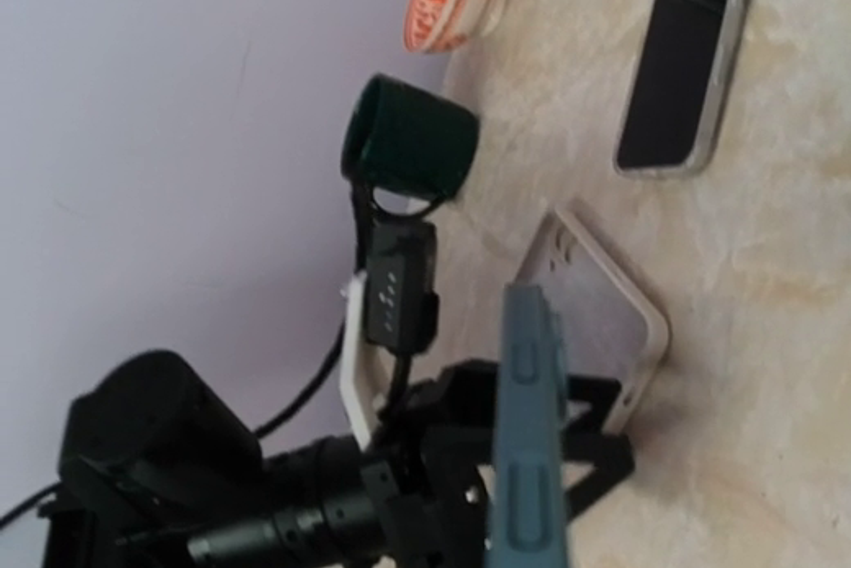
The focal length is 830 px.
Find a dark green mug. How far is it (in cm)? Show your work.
Location: (413, 141)
Edges: (394, 192), (428, 93)
Size in the image = √((428 − 394)² + (192 − 93)²) = 105 px
Actual size ≈ 8.2 cm
Distance from the camera = focal length × actual size ÷ size in the image = 830 × 8.2 ÷ 105 = 64.8 cm
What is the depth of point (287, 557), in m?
0.35
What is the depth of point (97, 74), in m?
0.68
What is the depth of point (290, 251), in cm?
77.5
